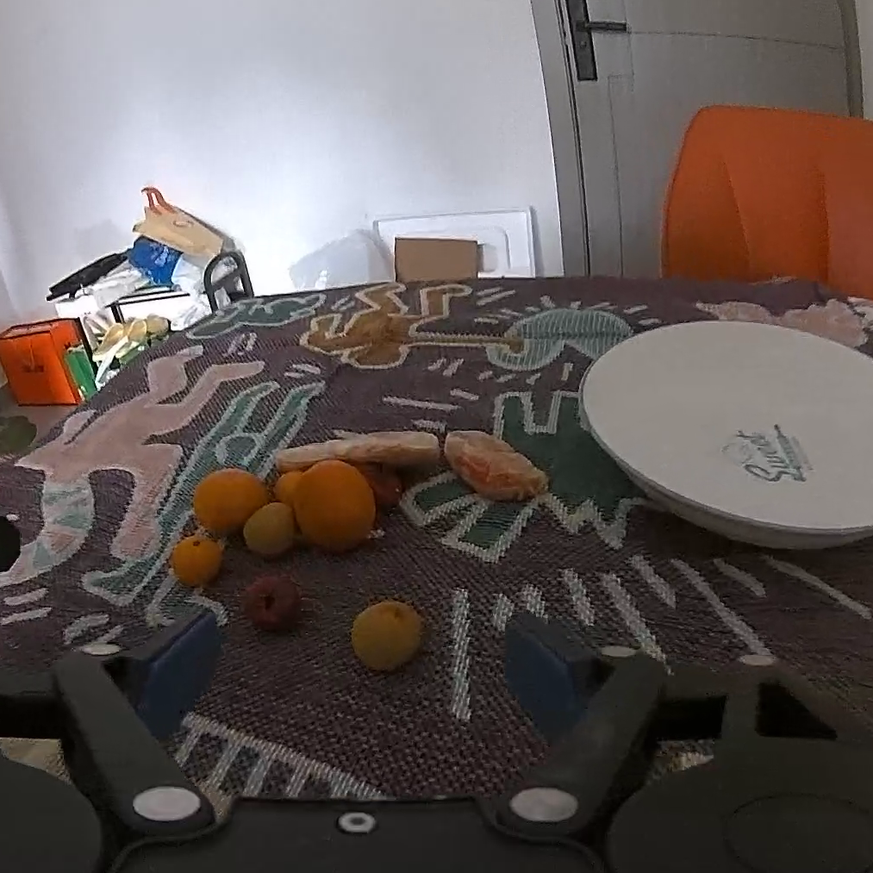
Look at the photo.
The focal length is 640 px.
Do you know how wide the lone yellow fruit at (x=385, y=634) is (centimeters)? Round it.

3 centimeters.

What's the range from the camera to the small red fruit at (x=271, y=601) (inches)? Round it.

11 inches.

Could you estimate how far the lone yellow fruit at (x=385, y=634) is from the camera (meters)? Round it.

0.24 meters.

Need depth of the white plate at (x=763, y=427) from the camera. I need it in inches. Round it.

12 inches.

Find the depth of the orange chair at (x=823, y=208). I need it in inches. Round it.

24 inches.

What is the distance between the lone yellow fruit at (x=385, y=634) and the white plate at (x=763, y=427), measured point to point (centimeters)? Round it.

25 centimeters.

